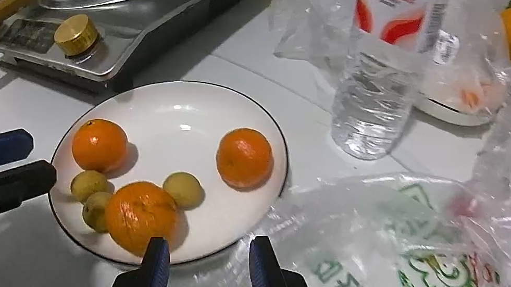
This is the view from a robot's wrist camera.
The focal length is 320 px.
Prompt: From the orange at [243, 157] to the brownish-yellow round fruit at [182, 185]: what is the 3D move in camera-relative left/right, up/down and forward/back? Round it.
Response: 4 cm left, then 2 cm down, then 0 cm back

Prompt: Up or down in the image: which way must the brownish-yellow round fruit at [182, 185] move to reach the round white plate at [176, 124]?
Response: up

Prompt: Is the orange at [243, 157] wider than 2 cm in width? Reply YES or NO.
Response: YES

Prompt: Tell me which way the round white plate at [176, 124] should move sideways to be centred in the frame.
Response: right

